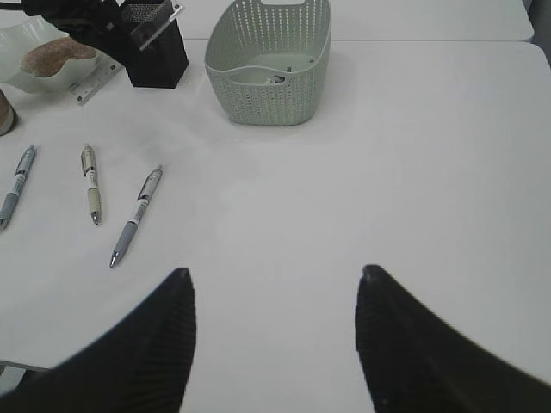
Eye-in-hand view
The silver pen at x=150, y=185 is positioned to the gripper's left.
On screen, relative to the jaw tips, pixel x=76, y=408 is lower.
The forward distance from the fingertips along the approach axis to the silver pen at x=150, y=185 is 14.6 inches.
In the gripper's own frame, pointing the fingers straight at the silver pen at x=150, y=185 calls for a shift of 5.6 inches to the left and 5.2 inches down.
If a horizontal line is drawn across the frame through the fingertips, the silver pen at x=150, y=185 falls above it.
